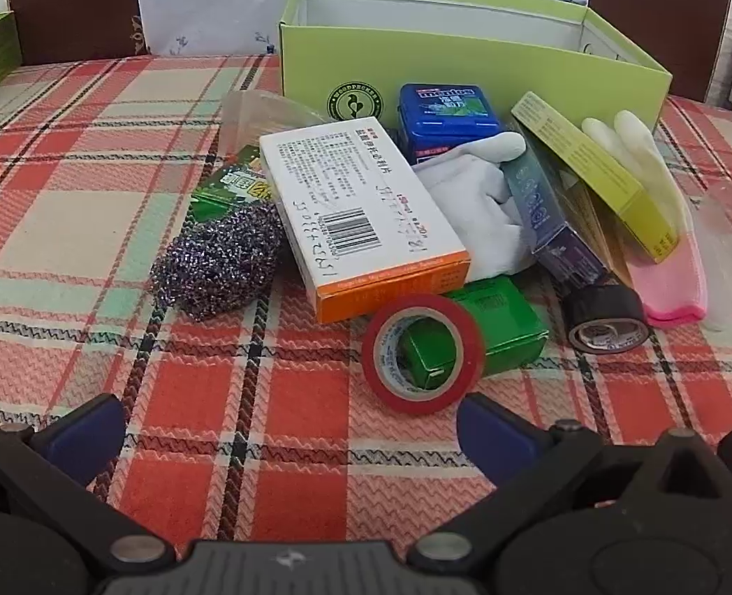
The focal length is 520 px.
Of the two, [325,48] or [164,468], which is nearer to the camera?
[164,468]

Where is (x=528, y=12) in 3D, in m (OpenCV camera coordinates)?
(0.156, -0.252, 0.402)

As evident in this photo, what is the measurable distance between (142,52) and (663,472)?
1.898 ft

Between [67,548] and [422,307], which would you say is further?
[422,307]

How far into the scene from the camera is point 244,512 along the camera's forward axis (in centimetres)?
16.7

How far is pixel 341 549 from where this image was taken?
0.062 m

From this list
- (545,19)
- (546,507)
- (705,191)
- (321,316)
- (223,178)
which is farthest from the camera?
(545,19)

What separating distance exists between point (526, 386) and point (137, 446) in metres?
0.162

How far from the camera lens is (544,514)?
0.074 m

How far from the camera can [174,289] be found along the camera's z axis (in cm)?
21.3

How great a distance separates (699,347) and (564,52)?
19.4cm

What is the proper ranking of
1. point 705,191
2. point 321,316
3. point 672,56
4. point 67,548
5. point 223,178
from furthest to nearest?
point 672,56, point 705,191, point 223,178, point 321,316, point 67,548

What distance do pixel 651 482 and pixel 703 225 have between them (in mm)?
340

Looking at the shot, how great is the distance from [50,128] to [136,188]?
13.4 cm

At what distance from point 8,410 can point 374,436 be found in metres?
0.154

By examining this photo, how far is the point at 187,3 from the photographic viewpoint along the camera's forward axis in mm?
442

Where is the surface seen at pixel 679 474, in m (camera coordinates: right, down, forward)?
(0.061, 0.034, 0.083)

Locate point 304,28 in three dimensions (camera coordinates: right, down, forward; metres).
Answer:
(-0.033, -0.159, 0.276)

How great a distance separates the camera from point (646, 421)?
0.209 meters

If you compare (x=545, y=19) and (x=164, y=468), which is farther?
(x=545, y=19)

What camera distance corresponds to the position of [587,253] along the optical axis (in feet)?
0.722

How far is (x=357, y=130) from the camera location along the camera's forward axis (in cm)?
26.1

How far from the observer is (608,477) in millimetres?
88
